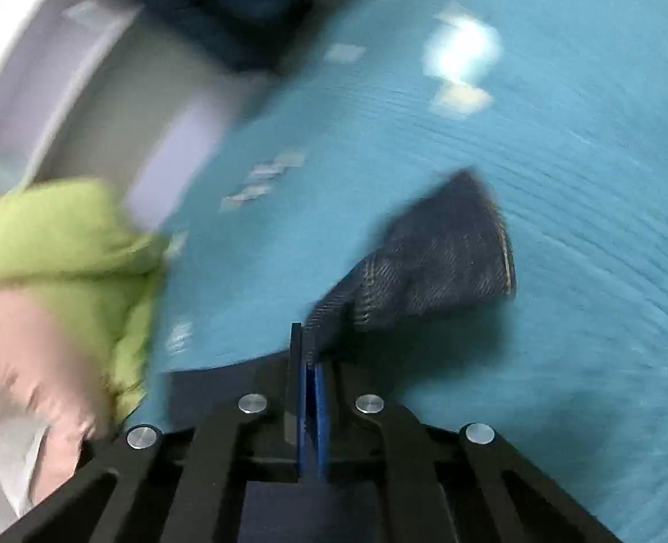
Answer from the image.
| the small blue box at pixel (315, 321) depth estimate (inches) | not in the image |
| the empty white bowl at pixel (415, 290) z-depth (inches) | can't see any empty white bowl |
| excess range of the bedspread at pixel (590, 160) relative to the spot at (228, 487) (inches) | 3 |
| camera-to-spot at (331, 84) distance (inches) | 18 |
